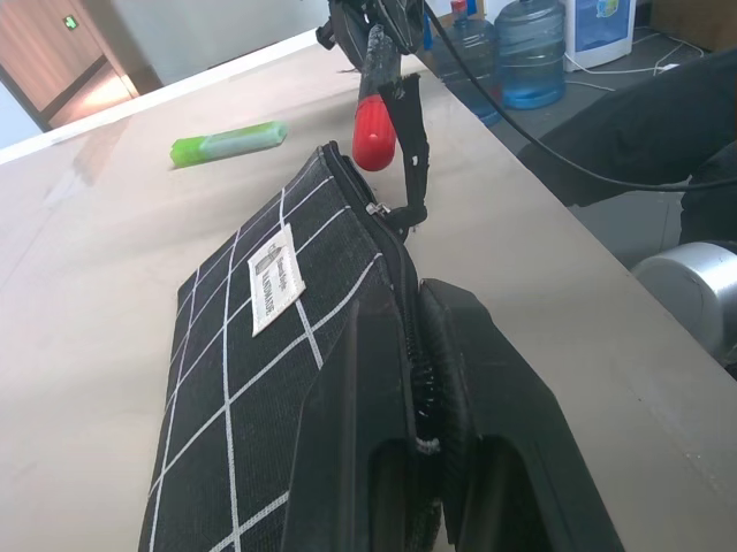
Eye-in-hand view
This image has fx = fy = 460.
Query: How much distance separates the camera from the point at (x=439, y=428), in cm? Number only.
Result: 6.5
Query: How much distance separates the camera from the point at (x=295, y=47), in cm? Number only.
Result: 64.8
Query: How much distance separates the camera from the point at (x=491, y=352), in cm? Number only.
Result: 7.0
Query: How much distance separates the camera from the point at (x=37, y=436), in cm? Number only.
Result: 24.7
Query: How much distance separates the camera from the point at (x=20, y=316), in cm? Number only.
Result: 35.4
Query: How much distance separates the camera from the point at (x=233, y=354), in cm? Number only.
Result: 17.7
